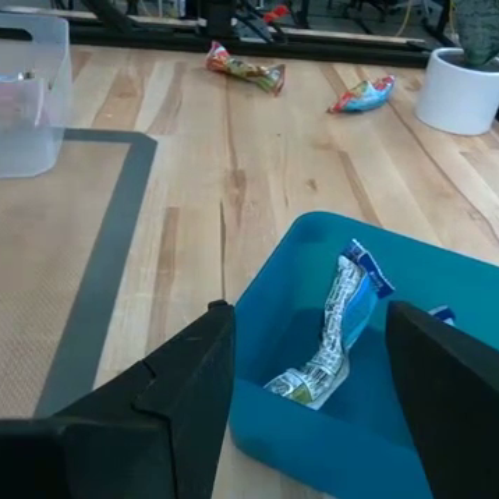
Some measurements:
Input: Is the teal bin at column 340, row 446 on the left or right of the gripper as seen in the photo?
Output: right
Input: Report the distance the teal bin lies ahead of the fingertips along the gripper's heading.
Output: about 41 millimeters
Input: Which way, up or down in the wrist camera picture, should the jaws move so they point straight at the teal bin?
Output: down
